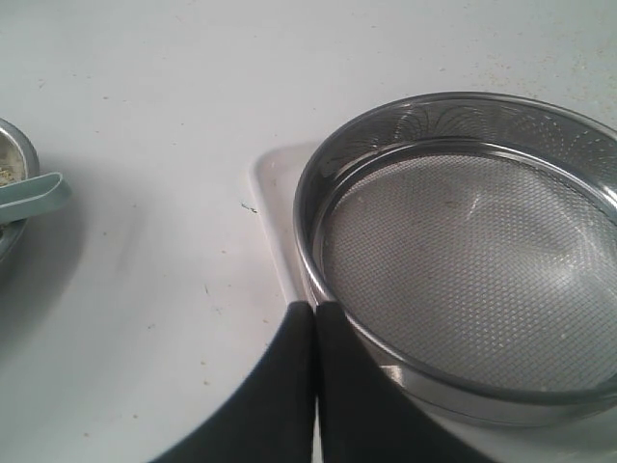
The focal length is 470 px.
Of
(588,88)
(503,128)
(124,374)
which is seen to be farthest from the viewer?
(588,88)

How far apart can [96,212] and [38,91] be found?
0.182 m

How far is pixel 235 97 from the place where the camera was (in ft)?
1.393

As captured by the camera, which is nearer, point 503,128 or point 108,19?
point 503,128

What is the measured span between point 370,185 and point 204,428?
10.82 inches

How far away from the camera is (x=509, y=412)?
193 mm

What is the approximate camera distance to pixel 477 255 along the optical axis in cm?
29.1

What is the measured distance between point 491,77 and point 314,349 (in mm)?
426

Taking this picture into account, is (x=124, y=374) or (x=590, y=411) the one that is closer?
(x=590, y=411)

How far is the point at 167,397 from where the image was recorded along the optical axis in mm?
234

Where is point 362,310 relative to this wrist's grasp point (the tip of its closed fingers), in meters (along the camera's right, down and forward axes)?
(0.029, 0.024, 0.146)

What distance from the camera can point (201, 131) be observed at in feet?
1.273

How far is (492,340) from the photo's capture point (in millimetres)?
251

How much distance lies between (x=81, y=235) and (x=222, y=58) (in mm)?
244

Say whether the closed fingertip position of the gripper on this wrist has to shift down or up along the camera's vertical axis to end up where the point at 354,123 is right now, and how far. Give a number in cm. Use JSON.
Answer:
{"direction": "up", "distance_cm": 8.6}

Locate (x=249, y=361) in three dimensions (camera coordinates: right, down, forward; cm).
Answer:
(-3.0, 7.9, 24.8)

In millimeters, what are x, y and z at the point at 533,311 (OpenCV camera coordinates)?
(125, 56, 263)

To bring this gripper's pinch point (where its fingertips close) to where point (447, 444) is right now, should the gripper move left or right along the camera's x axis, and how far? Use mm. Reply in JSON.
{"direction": "right", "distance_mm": 17}

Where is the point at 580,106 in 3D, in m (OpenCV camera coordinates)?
(0.238, -0.090, 0.417)

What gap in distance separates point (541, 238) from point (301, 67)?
10.75 inches

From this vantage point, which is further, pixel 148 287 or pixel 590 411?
pixel 148 287

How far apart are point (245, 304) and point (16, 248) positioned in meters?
0.131

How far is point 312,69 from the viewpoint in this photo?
46.0 cm

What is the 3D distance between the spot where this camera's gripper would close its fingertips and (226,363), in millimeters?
143

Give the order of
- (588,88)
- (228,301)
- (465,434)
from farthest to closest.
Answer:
1. (588,88)
2. (228,301)
3. (465,434)

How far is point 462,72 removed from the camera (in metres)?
0.457

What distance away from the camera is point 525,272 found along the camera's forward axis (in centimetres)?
28.3
